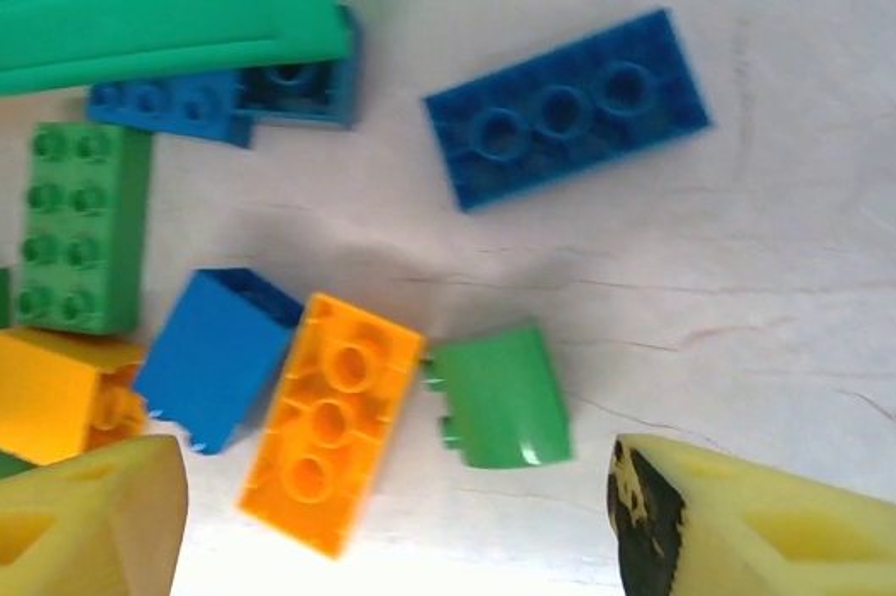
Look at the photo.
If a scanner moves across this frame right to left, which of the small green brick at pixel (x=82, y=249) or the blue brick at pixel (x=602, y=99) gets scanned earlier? The blue brick.
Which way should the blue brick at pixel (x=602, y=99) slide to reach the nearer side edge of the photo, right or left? Right.
